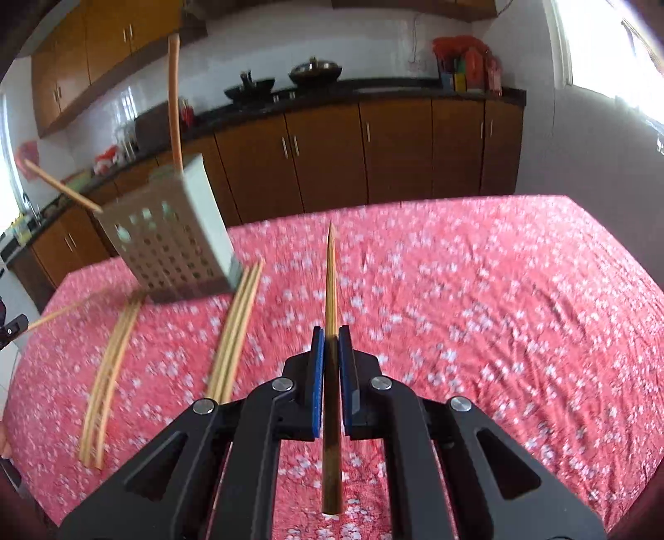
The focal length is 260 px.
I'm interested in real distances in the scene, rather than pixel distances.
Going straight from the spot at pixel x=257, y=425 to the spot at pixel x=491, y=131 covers 177.4 cm.
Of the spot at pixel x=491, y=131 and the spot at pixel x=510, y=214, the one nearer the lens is the spot at pixel x=510, y=214.
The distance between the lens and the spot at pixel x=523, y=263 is 24.3 cm.
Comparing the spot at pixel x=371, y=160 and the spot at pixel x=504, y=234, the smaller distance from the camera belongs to the spot at pixel x=504, y=234.
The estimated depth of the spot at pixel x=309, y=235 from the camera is 33.8 cm.
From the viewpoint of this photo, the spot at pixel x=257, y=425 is 5.7 cm away.
